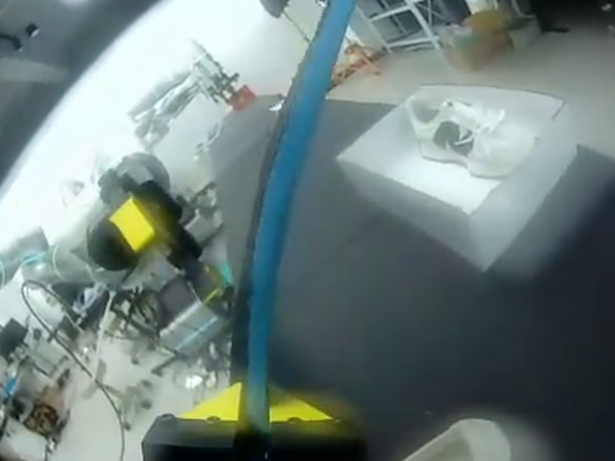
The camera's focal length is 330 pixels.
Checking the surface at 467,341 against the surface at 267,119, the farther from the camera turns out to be the surface at 267,119.
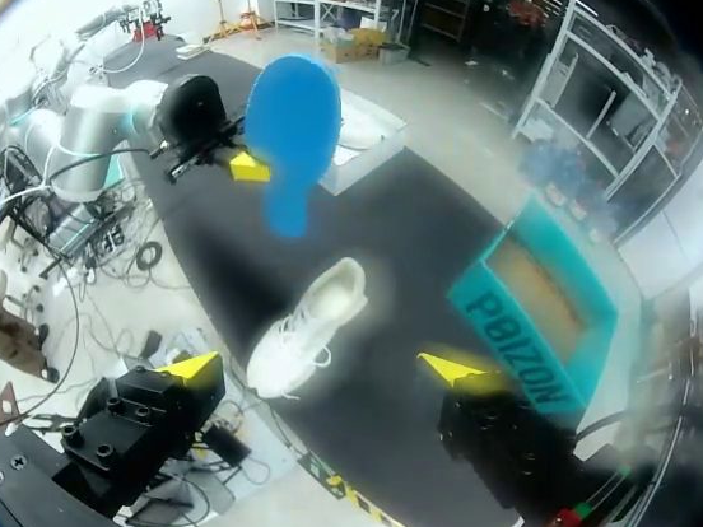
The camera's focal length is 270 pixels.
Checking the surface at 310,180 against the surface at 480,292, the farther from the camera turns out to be the surface at 480,292.
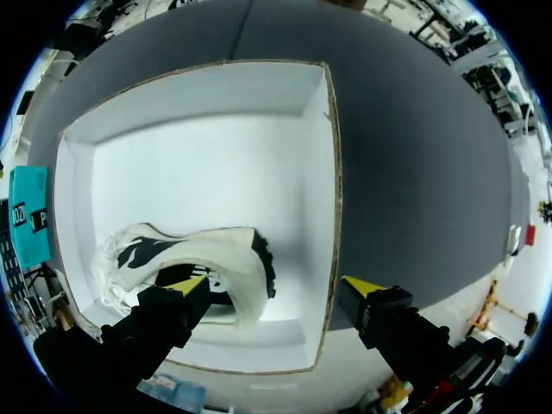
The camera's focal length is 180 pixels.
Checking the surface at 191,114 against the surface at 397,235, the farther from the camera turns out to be the surface at 397,235.
